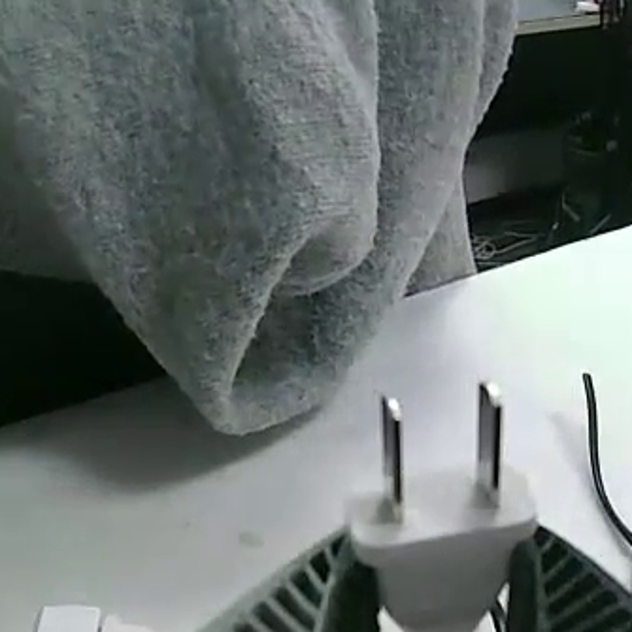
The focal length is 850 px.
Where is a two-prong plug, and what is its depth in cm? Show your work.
Location: (438, 534)
Edge pixels: (376, 569), (535, 519)
Apparent size = √((535 − 376)² + (569 − 519)²) = 167 px
Real size ≈ 2.3 cm
Distance = focal length × real size ÷ apparent size = 850 × 2.3 ÷ 167 = 11.7 cm
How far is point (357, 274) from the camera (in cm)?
41.6
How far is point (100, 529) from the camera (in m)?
0.353
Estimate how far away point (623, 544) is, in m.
0.340
